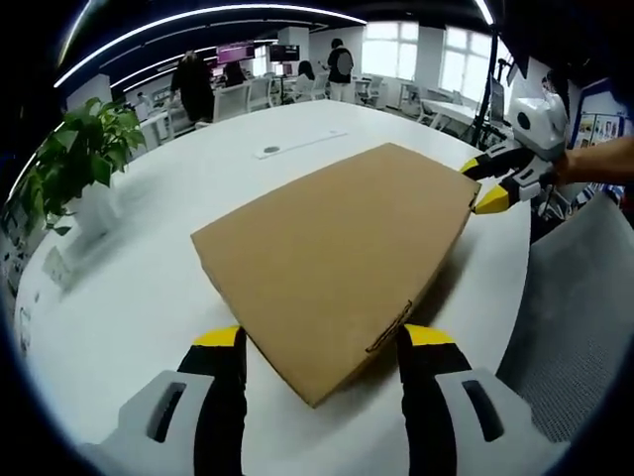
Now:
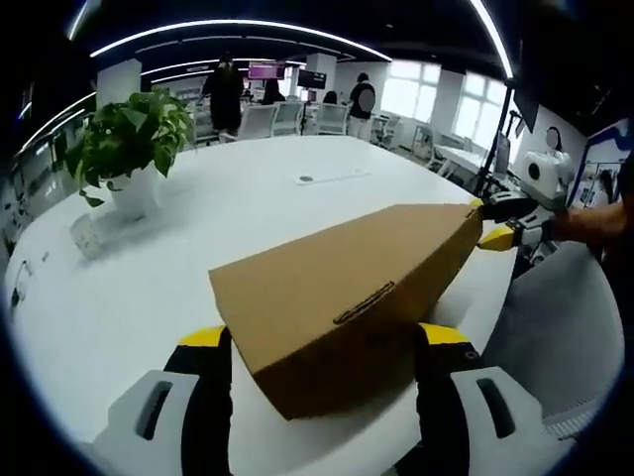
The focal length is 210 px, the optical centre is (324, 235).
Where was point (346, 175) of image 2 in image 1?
[319, 138]
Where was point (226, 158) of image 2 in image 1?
[190, 147]
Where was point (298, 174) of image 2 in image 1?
[263, 146]
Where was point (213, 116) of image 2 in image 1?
[186, 109]
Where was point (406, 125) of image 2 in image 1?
[390, 85]
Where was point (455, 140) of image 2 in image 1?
[443, 94]
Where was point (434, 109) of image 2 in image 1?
[417, 66]
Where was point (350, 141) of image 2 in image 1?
[326, 104]
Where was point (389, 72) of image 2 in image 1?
[365, 35]
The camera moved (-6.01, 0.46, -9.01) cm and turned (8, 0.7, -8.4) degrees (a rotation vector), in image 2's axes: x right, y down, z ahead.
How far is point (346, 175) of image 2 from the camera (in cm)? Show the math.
In image 1: (319, 138)
Lens distortion: too large to triangulate
Depth ≈ 67.8 cm
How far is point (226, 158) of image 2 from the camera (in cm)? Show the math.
In image 1: (190, 147)
Lens distortion: too large to triangulate
Depth ≈ 71.6 cm
